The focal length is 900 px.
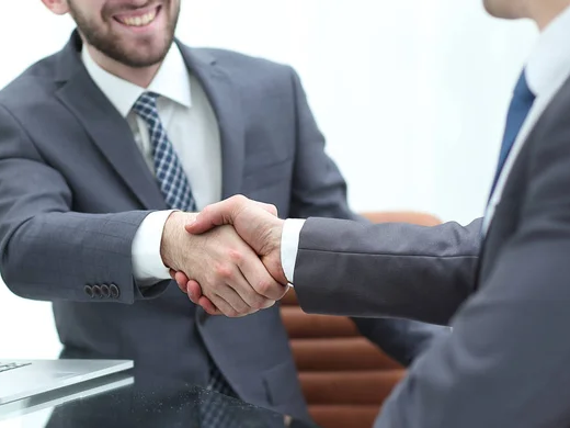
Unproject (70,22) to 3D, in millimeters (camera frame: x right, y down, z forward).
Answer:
(-607, -542, 2540)

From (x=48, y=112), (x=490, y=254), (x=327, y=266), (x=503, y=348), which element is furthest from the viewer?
(x=48, y=112)

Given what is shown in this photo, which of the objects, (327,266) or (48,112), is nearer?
(327,266)

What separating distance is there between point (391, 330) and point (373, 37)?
1.22m

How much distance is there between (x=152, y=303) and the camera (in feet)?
5.67

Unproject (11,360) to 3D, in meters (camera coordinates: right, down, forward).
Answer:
(-0.44, 0.24, 1.44)

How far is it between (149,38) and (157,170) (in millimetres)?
291

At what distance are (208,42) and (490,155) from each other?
0.94m

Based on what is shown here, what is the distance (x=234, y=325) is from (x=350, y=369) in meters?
0.36

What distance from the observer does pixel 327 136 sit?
277cm

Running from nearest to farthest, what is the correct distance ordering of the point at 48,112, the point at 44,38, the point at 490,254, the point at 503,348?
1. the point at 503,348
2. the point at 490,254
3. the point at 48,112
4. the point at 44,38

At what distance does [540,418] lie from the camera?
2.46 ft

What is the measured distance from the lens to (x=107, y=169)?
1.76 metres

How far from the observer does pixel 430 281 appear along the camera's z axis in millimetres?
1253

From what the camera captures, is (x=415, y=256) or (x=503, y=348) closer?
(x=503, y=348)

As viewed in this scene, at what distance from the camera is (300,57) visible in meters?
2.74

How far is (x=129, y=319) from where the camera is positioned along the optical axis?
67.7 inches

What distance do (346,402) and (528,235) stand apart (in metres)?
1.33

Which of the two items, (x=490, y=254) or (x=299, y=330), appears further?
(x=299, y=330)

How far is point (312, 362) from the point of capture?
2.02m

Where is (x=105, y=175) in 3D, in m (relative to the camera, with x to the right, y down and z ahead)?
(-0.35, -0.08, 1.76)

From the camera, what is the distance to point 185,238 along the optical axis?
1.51 m

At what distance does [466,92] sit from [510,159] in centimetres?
196
